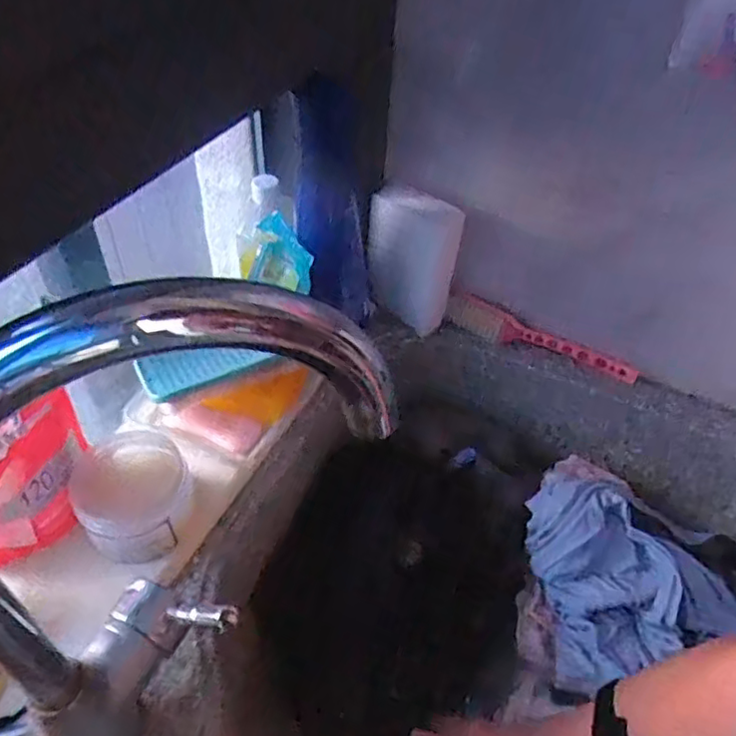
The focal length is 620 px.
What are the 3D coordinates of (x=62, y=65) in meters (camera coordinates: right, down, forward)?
(-0.332, -0.329, 0.677)

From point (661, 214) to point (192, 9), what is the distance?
0.488m

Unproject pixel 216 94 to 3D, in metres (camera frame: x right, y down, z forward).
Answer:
(-0.167, -0.303, 0.690)

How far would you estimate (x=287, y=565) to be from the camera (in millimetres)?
616

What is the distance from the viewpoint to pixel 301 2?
0.588m

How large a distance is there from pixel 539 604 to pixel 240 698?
29.0cm

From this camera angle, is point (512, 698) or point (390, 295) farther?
point (390, 295)

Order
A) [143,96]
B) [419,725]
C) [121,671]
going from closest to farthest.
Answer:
[121,671], [419,725], [143,96]

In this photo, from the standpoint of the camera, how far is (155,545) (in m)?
0.461

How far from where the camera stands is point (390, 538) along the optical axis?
639 mm

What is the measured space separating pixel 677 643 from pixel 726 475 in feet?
0.601

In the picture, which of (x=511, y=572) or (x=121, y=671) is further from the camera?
(x=511, y=572)

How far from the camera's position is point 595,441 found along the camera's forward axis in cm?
69.7

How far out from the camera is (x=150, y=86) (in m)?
0.694

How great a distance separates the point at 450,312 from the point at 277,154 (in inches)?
9.48

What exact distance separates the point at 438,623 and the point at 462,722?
8.6cm

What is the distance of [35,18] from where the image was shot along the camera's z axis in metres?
0.638

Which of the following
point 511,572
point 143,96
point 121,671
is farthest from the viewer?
point 143,96

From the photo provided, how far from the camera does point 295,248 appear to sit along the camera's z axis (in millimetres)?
592

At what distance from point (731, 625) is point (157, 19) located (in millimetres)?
819

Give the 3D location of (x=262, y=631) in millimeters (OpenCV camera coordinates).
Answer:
(-98, 246, 581)

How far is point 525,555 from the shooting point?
0.627m

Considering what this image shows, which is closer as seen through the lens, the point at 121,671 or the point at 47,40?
the point at 121,671
